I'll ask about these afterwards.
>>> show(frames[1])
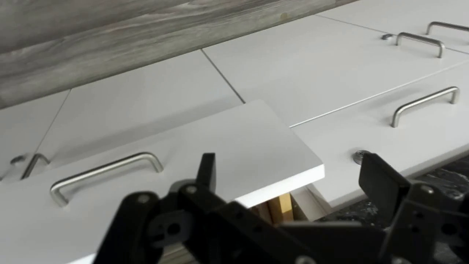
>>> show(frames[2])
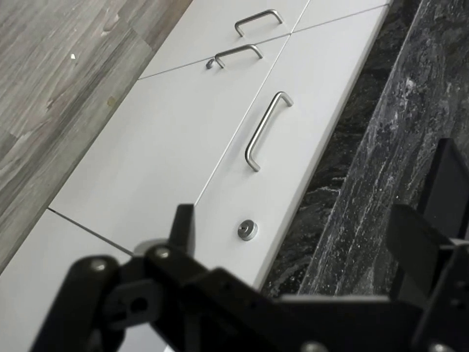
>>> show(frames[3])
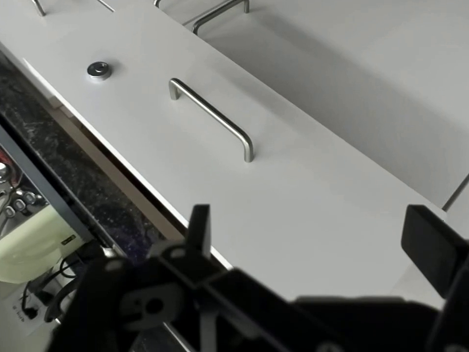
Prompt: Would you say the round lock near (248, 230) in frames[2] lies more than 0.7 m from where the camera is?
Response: No.

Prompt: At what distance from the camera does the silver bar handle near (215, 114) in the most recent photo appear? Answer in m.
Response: About 0.31 m.

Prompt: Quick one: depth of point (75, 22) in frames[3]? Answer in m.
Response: About 0.53 m.

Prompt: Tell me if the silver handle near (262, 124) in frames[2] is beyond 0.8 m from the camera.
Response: No.

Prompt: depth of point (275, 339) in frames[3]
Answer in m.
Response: About 0.07 m.

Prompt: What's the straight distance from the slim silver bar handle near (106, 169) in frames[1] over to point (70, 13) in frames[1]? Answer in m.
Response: About 0.79 m.

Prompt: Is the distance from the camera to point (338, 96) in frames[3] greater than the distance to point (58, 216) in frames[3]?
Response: No.

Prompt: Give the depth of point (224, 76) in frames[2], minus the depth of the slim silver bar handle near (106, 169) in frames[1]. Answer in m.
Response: 0.31 m.

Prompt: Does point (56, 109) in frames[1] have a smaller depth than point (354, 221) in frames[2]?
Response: No.

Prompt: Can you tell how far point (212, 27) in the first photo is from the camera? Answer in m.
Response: About 0.95 m.

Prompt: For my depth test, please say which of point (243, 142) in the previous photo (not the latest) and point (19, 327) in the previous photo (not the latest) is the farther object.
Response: Point (19, 327) in the previous photo (not the latest).

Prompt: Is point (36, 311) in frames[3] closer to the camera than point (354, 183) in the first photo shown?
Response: No.

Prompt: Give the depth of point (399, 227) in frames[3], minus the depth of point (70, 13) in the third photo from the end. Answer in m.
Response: -0.55 m.

